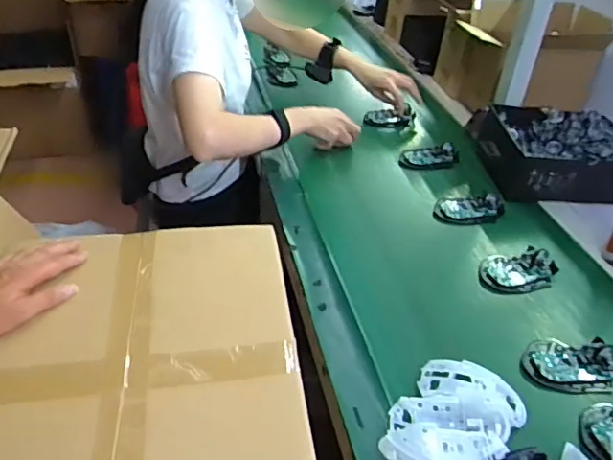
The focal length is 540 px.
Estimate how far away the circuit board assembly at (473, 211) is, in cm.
90.9
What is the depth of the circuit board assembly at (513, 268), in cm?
78.9
